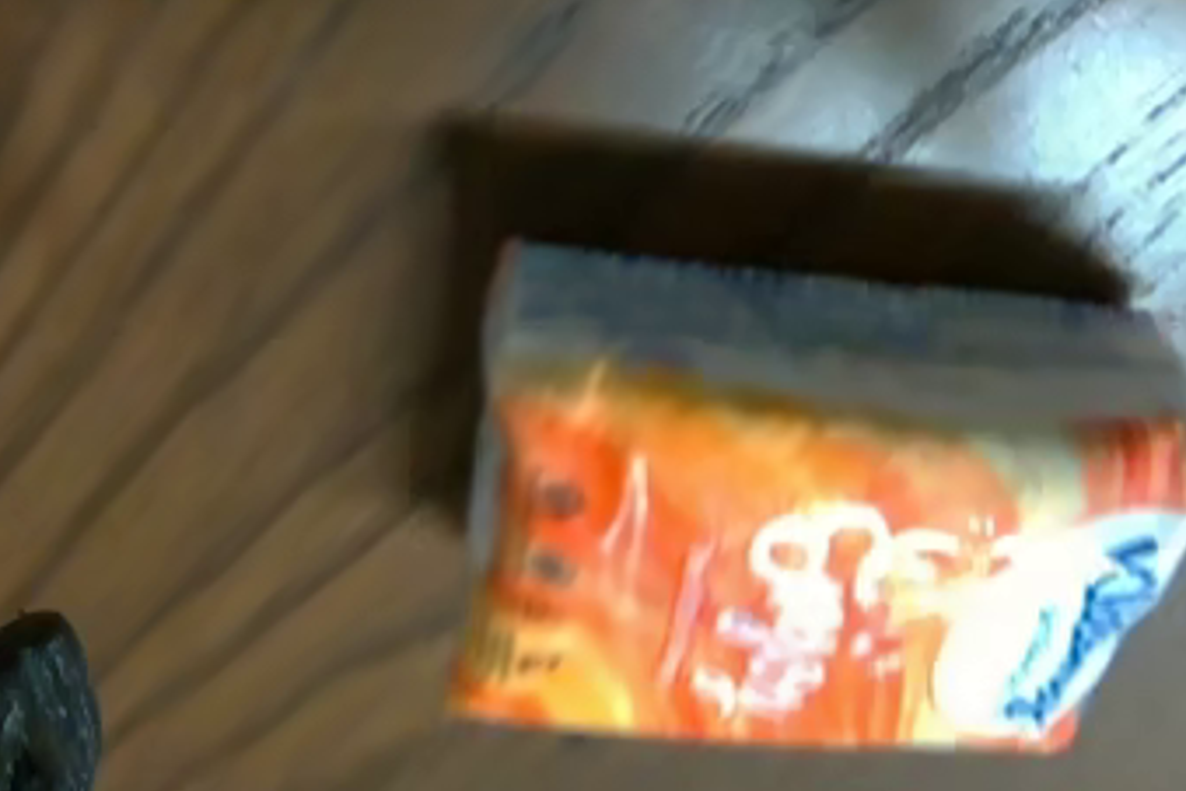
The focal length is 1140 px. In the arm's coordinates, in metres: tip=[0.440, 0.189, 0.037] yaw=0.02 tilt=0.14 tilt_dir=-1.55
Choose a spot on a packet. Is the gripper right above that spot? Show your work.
Packet: pixel (844, 491)
Going straight down, the gripper lands at: (636, 547)
Error right in the image ≈ 0.020 m
Error up in the image ≈ 0.008 m
Image right, in the arm's axes = (cos(yaw), sin(yaw)) = (cos(0.02), sin(0.02)) = (1.000, 0.020)
Image up, in the arm's axes = (-sin(yaw), cos(yaw)) = (-0.020, 1.000)
Move = error right × image right + error up × image up = 0.020 × (1.000, 0.020) + 0.008 × (-0.020, 1.000) = (0.020, 0.008) m
Goal = tip + move = (0.440, 0.189) + (0.020, 0.008) = (0.460, 0.197) m
Length of the move = √(0.020² + 0.008²) = 0.022 m
Lined up (within 0.02 m)? 0.022 ≥ 0.02, so no
